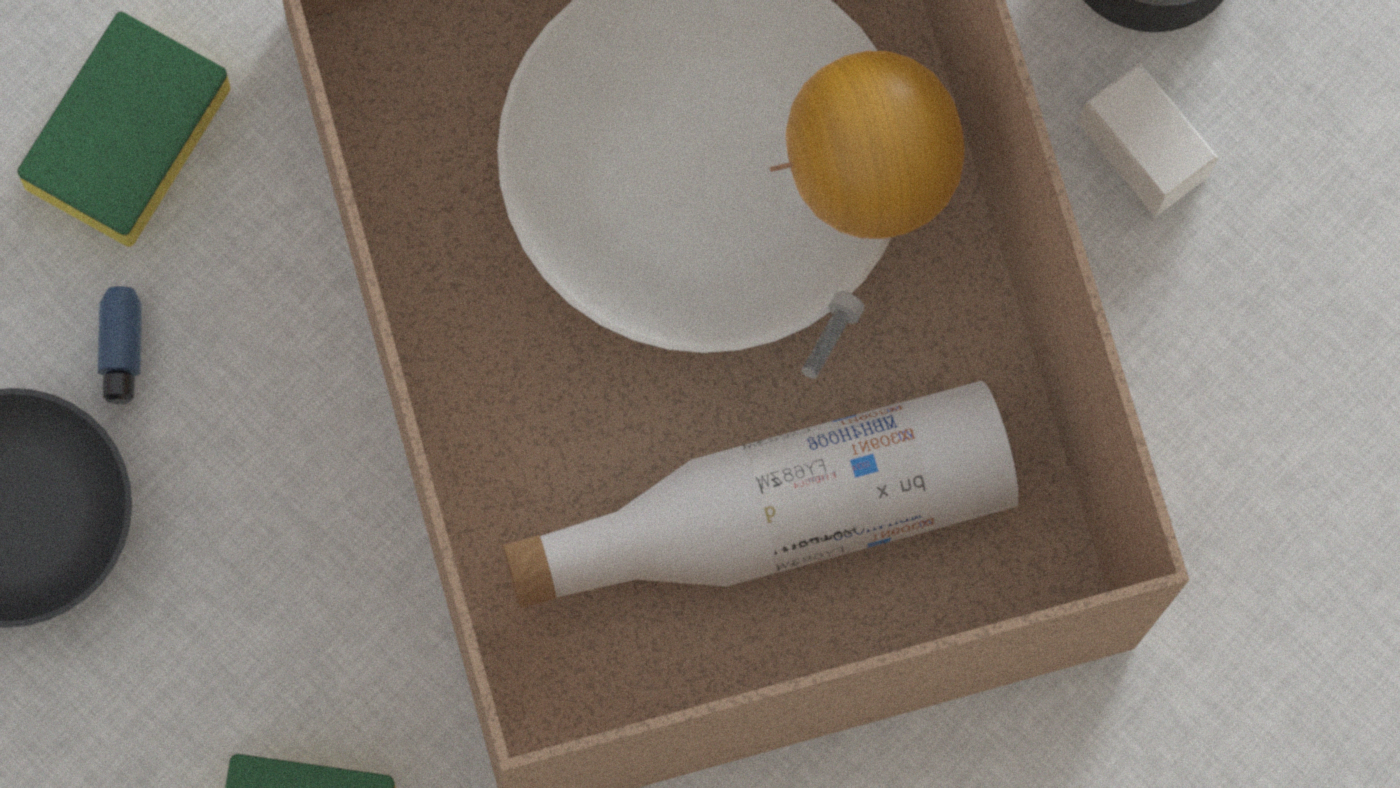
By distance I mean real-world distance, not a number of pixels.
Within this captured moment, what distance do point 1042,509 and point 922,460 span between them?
8.6cm

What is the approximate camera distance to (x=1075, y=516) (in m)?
1.876

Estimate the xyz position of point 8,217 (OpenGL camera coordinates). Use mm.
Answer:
(-325, 83, -1896)

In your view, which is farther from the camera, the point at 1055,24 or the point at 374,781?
the point at 1055,24

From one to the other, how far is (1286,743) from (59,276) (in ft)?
2.002

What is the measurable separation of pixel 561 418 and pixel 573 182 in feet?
0.366

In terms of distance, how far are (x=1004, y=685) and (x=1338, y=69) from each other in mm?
342

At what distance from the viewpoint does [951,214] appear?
190.8 centimetres

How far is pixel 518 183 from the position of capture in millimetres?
1858

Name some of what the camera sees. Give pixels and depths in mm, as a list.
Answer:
- sponge (124, 129): 1879 mm
- bottle (789, 501): 1812 mm

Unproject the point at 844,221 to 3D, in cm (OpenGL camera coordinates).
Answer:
(6.4, 7.7, -179.5)

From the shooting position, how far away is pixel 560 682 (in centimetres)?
185.0

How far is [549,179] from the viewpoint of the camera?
188.2cm

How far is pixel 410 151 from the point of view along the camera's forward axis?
1906 mm

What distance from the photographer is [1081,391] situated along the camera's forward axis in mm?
1801

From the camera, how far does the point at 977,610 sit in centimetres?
186.4
